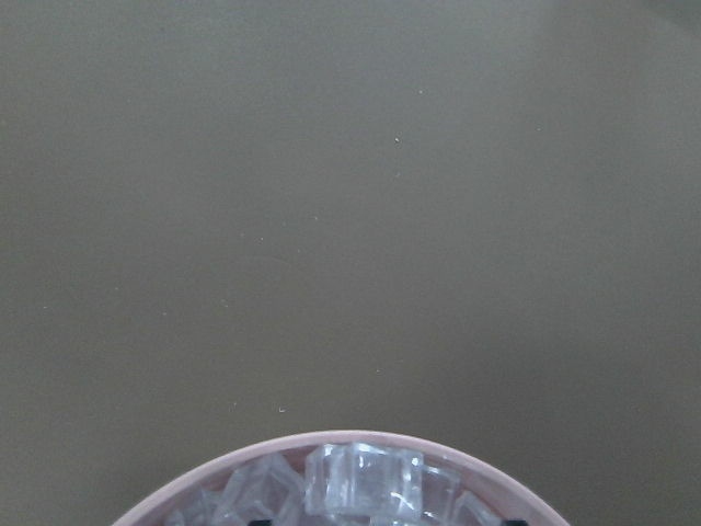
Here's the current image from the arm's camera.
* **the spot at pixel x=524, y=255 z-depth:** 27 cm.
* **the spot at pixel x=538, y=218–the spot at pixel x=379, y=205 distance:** 9 cm.
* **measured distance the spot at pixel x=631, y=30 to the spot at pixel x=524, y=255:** 16 cm.
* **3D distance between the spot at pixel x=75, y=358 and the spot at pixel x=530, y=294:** 23 cm.
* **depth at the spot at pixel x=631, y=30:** 31 cm.
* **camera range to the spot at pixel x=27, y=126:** 26 cm.
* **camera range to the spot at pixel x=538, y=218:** 28 cm.
